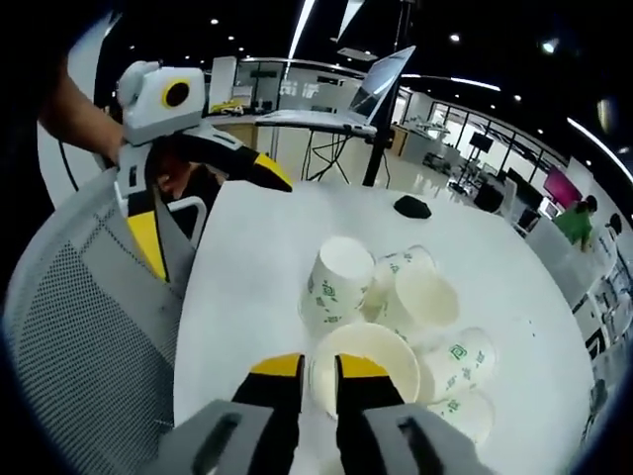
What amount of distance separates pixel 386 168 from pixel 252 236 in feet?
11.095

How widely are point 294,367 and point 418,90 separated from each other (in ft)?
21.123

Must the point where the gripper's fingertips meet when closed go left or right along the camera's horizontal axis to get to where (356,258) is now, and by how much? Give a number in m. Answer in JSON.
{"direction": "right", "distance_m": 0.024}

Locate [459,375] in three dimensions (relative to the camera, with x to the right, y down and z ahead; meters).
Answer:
(0.130, 0.110, 0.135)

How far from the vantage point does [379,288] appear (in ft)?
0.698

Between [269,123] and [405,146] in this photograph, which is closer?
[269,123]

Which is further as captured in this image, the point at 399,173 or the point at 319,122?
the point at 399,173

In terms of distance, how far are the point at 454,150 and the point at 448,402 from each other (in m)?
5.440

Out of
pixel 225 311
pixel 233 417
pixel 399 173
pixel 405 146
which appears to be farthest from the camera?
pixel 405 146

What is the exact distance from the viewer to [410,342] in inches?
6.80

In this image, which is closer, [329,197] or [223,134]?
[223,134]

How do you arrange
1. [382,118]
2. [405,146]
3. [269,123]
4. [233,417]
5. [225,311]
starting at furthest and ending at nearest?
[405,146]
[382,118]
[269,123]
[225,311]
[233,417]

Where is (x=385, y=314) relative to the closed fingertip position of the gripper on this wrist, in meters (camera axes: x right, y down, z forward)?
(0.051, -0.001, 0.054)

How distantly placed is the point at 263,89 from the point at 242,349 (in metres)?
5.974

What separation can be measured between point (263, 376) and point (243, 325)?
0.461 feet

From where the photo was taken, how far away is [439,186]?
3.373m

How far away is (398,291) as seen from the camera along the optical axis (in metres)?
0.165

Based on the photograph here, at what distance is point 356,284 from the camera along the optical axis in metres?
0.172

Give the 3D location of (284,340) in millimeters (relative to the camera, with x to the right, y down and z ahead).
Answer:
(-35, 88, 201)

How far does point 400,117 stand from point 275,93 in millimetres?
3379

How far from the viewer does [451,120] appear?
3.719 meters

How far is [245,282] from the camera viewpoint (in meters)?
0.245

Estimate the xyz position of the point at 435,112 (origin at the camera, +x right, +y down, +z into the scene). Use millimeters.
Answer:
(3250, -3956, 4036)

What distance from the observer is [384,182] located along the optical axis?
273.1 centimetres

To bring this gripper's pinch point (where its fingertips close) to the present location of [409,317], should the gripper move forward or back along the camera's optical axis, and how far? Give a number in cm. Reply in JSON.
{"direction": "forward", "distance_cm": 2.4}

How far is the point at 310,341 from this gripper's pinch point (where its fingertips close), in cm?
8.8

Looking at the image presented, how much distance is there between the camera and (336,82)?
3901 millimetres
